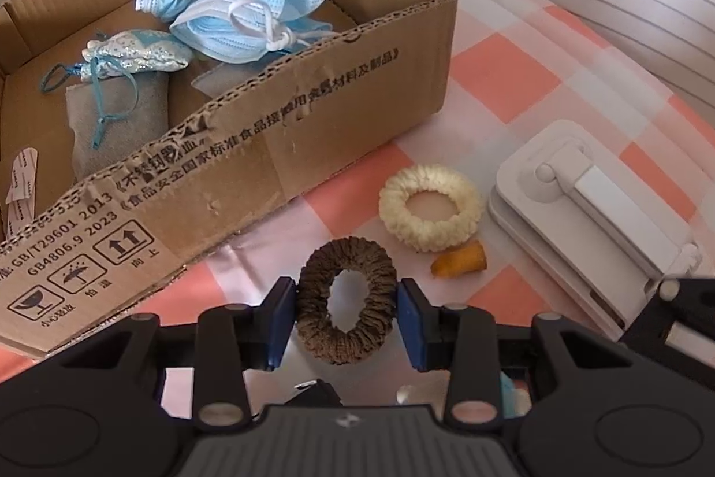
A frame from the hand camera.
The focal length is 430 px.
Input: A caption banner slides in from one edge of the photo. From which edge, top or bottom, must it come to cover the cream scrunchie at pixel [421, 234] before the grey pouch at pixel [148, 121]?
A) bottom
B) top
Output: A
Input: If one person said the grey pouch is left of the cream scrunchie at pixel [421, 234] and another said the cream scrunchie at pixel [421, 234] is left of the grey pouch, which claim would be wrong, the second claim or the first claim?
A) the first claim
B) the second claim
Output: B
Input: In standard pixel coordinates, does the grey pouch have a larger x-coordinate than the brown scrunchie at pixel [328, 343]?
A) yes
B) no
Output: B
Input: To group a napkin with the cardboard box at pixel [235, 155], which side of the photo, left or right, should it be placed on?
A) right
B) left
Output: B
